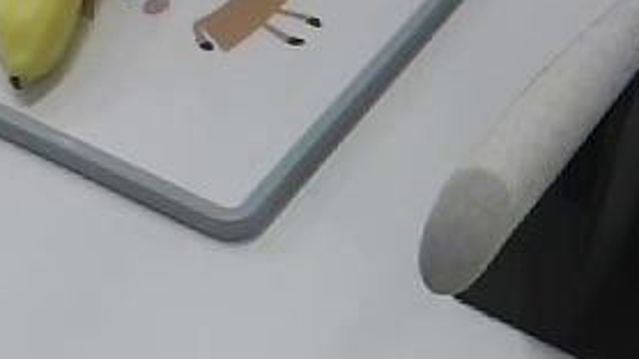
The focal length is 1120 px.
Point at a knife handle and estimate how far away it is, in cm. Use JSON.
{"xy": [561, 118], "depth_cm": 27.5}
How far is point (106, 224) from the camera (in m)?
0.440
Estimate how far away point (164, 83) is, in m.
0.482
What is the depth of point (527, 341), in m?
0.415
